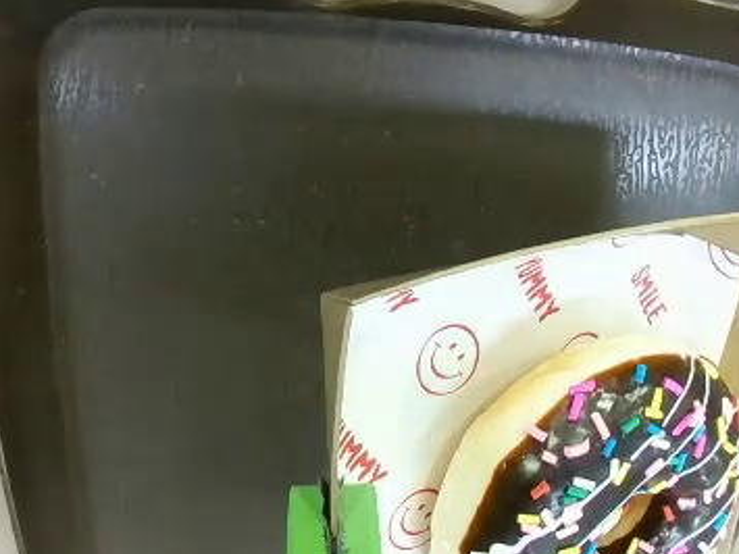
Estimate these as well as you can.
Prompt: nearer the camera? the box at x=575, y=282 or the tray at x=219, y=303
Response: box

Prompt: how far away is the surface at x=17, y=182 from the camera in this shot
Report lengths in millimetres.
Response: 234

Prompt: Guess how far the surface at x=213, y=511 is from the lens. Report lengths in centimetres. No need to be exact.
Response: 29

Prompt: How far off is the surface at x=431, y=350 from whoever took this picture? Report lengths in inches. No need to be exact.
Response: 6

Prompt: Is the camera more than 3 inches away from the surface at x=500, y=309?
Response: yes

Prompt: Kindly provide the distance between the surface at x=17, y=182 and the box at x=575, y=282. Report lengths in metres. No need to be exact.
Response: 0.18

